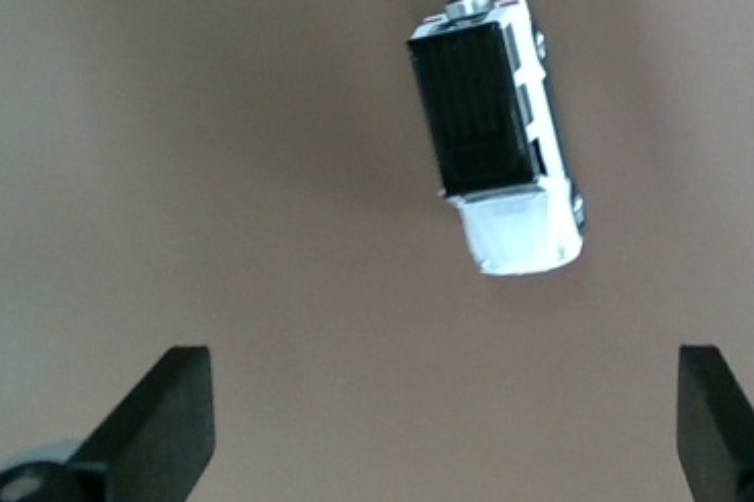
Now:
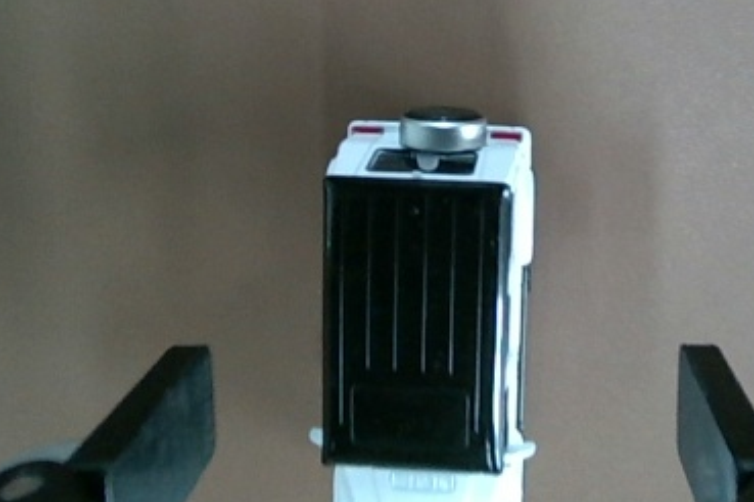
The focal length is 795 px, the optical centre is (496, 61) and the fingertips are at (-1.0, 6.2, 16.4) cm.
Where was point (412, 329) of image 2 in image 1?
[470, 111]
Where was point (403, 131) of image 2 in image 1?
[447, 13]
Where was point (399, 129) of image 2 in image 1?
[446, 13]
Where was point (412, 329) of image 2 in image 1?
[470, 111]
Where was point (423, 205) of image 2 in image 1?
[458, 42]
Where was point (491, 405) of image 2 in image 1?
[524, 145]
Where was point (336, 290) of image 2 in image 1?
[426, 99]
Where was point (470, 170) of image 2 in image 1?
[483, 20]
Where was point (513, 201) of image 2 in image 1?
[512, 30]
